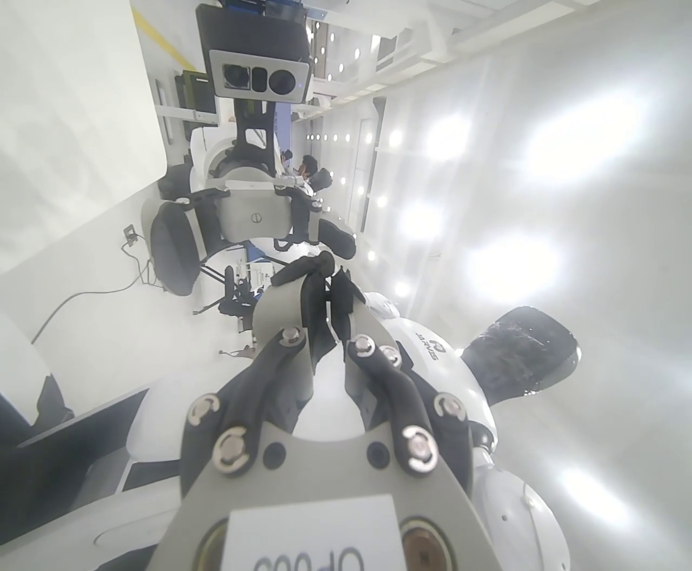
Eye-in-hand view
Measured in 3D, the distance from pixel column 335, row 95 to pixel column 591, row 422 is 8.03 m.
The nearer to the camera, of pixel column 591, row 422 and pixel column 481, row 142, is pixel column 591, row 422.
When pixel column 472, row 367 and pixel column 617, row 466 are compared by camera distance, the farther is pixel column 617, row 466.
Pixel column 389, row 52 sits 5.12 m from the camera.
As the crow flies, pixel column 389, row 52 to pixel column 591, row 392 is 6.95 m.
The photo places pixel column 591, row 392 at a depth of 3.07 m.
